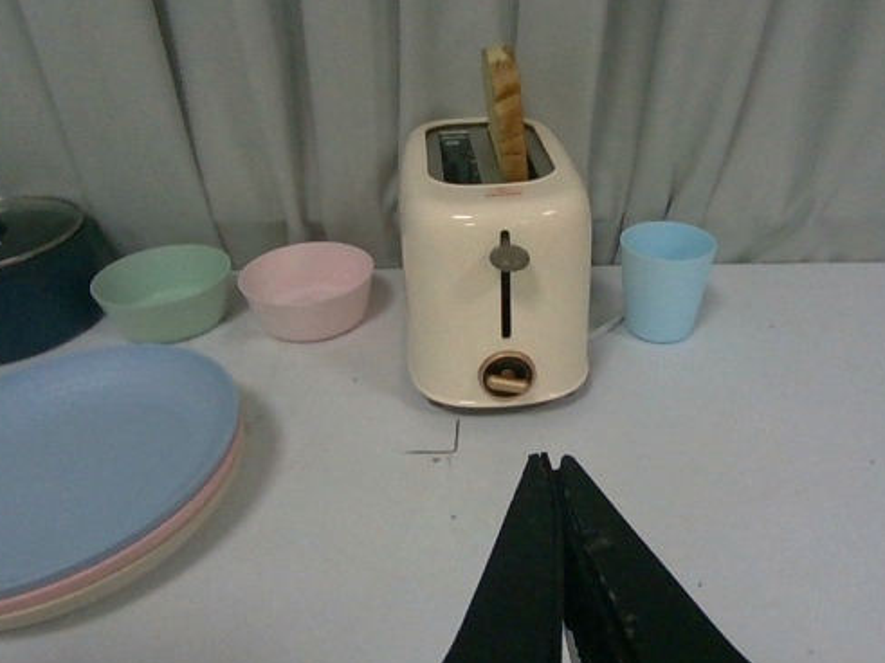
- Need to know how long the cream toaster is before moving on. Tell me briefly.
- Tip to tip, the cream toaster measures about 18.2 centimetres.
